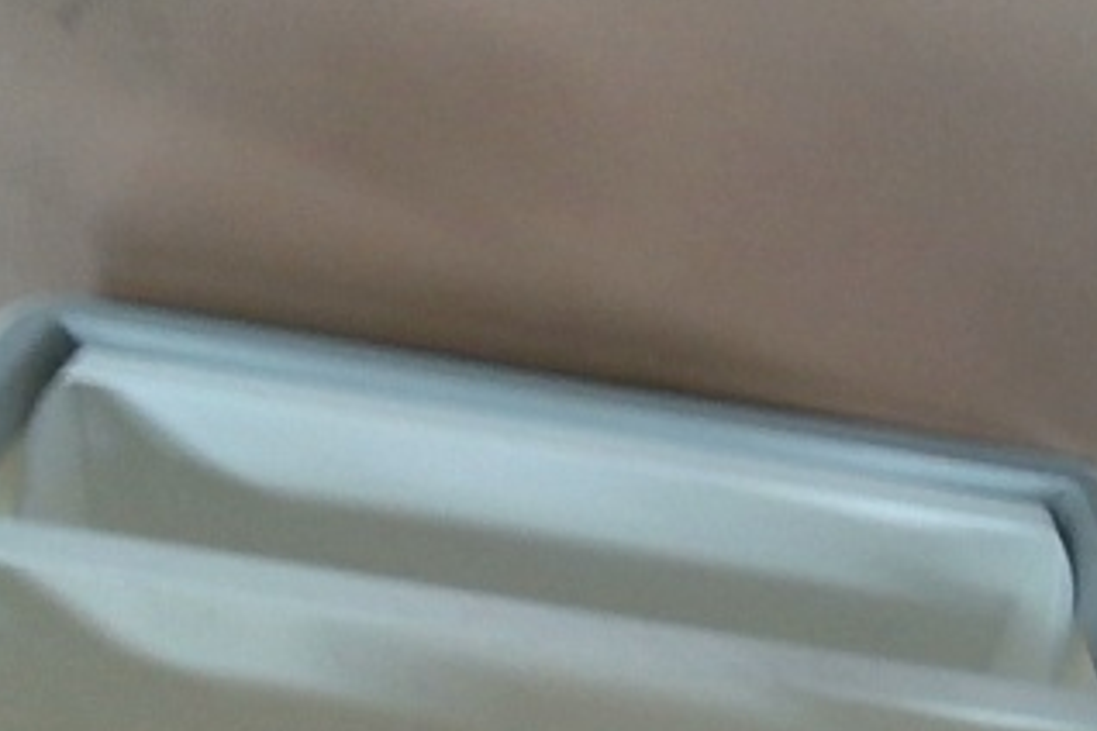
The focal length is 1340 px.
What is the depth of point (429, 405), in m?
0.334
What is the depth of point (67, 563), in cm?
27.3
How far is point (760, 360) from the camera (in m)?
0.341
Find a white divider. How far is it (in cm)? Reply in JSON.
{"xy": [267, 467], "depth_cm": 34.0}
